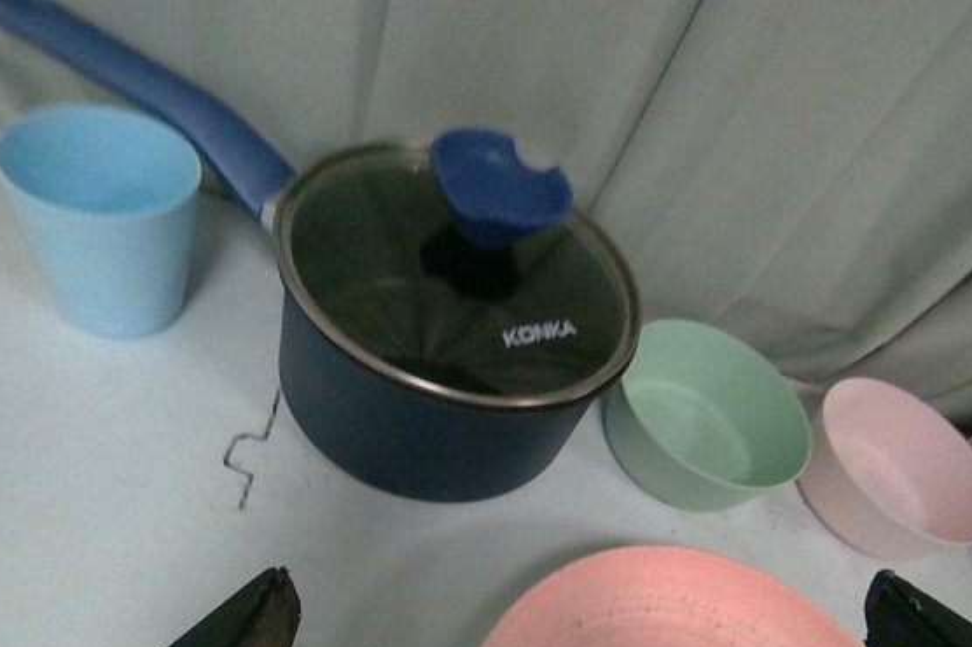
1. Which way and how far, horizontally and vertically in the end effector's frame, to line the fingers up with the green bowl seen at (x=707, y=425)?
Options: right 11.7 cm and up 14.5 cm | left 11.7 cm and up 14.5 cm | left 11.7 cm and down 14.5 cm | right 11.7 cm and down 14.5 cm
right 11.7 cm and down 14.5 cm
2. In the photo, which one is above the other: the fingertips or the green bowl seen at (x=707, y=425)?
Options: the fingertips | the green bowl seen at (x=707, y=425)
the green bowl seen at (x=707, y=425)
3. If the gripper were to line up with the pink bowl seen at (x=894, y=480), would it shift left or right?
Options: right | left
right
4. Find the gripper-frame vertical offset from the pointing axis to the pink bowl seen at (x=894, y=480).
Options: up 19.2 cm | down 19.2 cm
down 19.2 cm
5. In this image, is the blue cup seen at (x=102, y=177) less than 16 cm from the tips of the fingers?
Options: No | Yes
No
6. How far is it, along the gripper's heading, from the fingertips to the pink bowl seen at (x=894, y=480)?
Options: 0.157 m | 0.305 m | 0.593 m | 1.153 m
0.305 m
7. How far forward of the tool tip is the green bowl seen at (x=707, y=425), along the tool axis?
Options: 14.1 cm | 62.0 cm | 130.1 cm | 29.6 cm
29.6 cm
